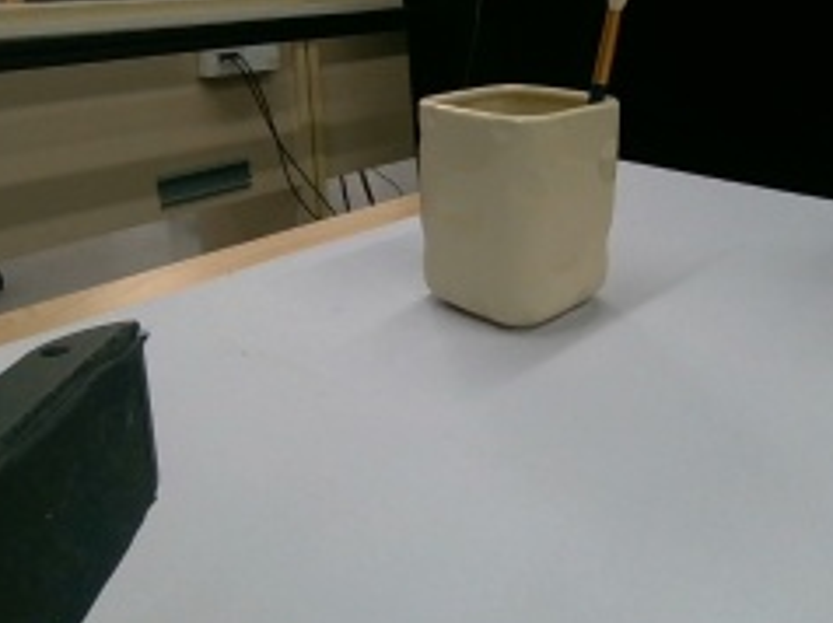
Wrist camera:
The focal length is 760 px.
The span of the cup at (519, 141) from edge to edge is 0.096 m.
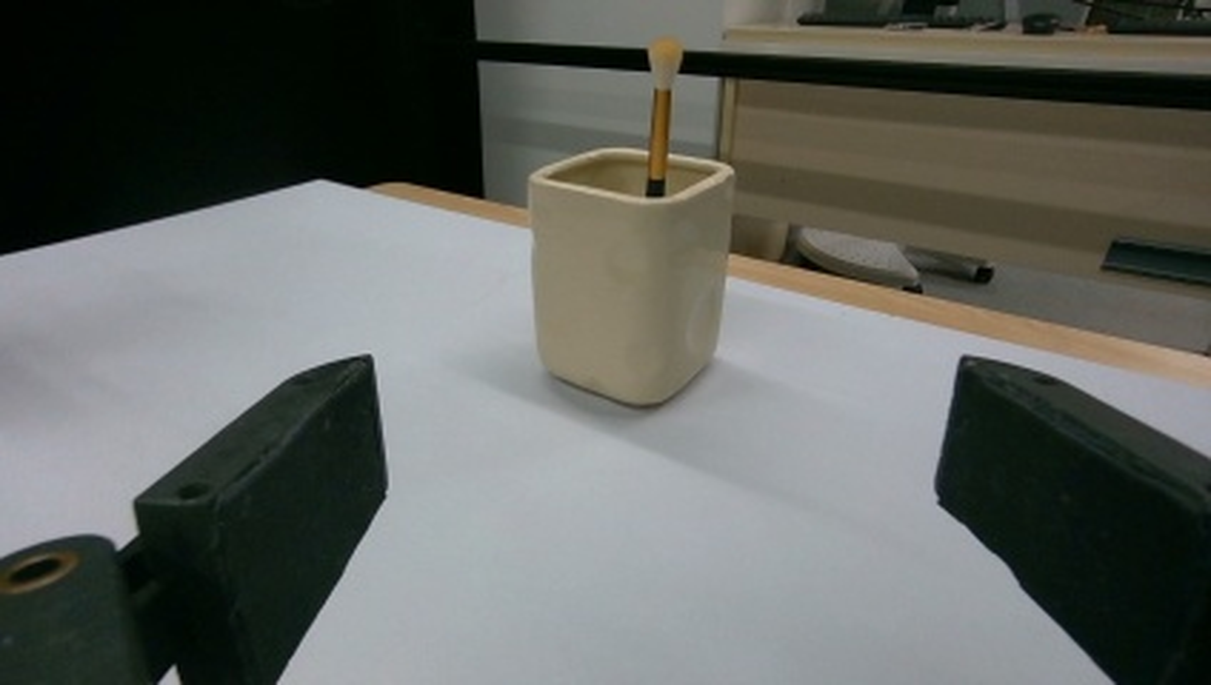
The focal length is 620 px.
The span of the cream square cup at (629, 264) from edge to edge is 0.093 m.
